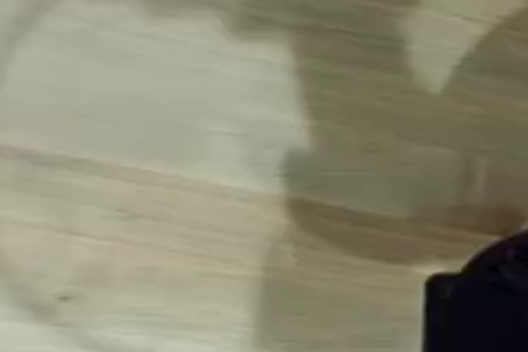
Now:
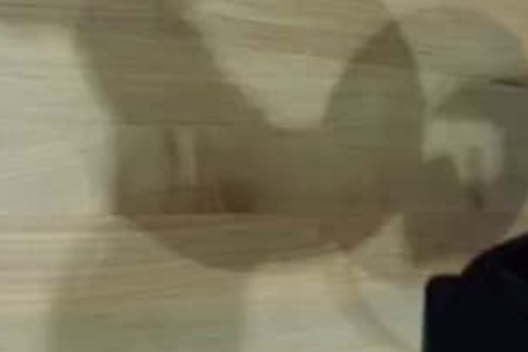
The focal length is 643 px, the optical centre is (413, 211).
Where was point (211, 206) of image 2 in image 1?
[488, 227]
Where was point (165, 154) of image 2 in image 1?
[462, 176]
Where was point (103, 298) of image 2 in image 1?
[388, 290]
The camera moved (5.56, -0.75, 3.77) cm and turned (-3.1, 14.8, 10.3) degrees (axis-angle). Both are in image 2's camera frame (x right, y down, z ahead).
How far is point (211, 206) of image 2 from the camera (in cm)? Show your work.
Match in image 1: (488, 227)
Lens distortion: small
With the camera's turn undone = (488, 227) rotated by (3.1, -14.8, -10.3) degrees = (320, 193)
Parallax in x = 320 - 211 = 109 px
Pixels from centre = 320 - 413 = -93 px
Depth = (focal length * move right - pixels from centre * move ahead) / parallax = (643 * 5.56 - (-93) * 3.77) / 109 = (3575.08 - (-350.61)) / 109 = 3925.69 / 109 = 36.0 cm
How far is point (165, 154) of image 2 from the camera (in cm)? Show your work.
Match in image 1: (462, 176)
Lens distortion: small
With the camera's turn undone = (462, 176) rotated by (3.1, -14.8, -10.3) degrees = (285, 147)
Parallax in x = 285 - 165 = 120 px
Pixels from centre = 285 - 413 = -128 px
Depth = (focal length * move right - pixels from centre * move ahead) / parallax = (643 * 5.56 - (-128) * 3.77) / 120 = (3575.08 - (-482.56)) / 120 = 4057.64 / 120 = 33.8 cm
